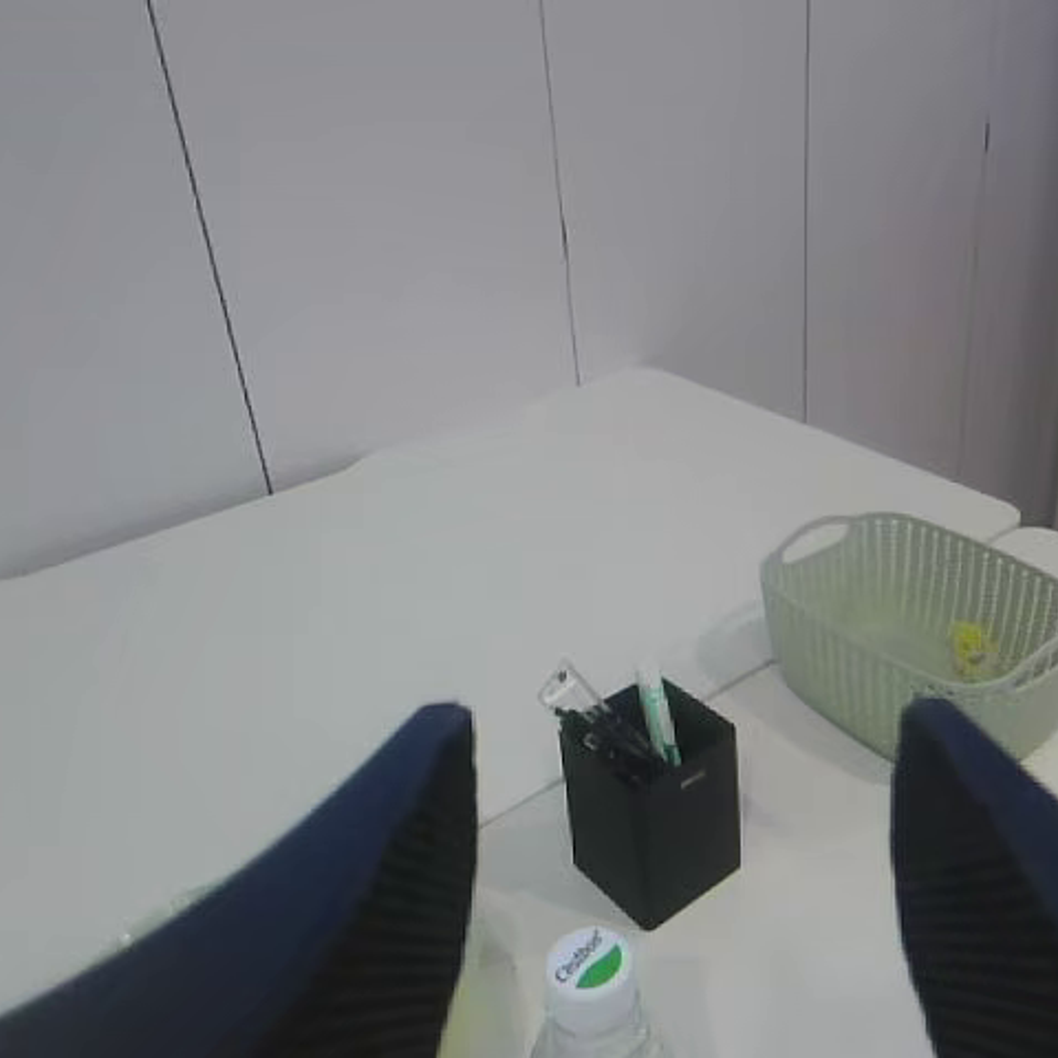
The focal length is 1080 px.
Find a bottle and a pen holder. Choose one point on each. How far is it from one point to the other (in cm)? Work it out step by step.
Bottle: pixel (598, 1019), depth ≈ 37.3 cm
Pen holder: pixel (655, 843), depth ≈ 58.3 cm
Difference across the image ≈ 1.9 cm
Depth difference = 58.3 - 37.3 = 21.0 cm
Distance = sqrt(difference across the image^2 + depth difference^2) = sqrt(1.9^2 + 21.0^2) = 21.1 cm
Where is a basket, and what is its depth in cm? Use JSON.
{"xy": [871, 600], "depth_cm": 85.1}
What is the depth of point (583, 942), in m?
0.385
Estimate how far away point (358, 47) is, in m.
1.057
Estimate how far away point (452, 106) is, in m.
1.135
